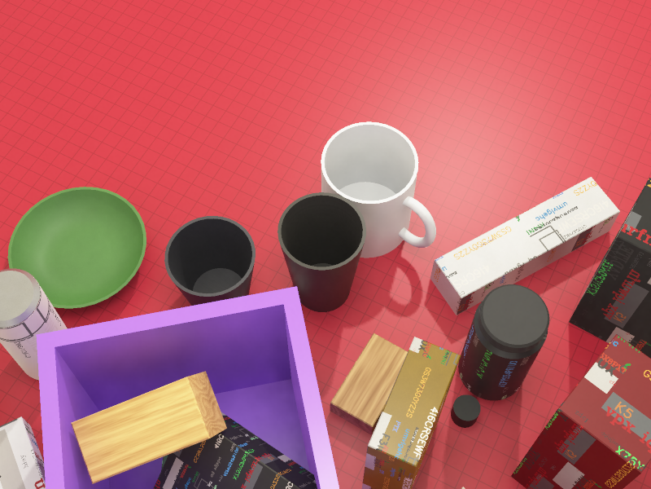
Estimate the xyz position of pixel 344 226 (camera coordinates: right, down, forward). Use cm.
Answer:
(1.7, -1.7, 84.3)

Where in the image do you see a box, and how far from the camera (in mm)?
(523, 244), 876 mm

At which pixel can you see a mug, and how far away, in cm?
(377, 176), 94.0 cm

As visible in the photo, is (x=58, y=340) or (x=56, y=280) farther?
(x=56, y=280)

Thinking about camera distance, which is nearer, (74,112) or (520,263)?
(520,263)

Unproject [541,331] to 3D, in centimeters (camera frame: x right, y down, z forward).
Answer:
(17.3, 6.9, 73.8)

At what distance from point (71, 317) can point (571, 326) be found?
480 mm

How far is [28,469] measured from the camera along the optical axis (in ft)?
2.585

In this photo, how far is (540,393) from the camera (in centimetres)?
85.0

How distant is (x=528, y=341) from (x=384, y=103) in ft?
1.208

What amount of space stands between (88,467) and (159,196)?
34.5 cm

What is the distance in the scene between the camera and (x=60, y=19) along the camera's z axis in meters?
1.062

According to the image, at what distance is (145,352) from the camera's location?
0.733m

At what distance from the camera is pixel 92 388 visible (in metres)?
0.776

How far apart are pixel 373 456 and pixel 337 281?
0.188m

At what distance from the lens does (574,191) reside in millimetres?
904

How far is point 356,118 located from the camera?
0.996m

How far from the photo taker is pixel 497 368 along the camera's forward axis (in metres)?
0.772

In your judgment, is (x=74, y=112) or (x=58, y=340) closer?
(x=58, y=340)
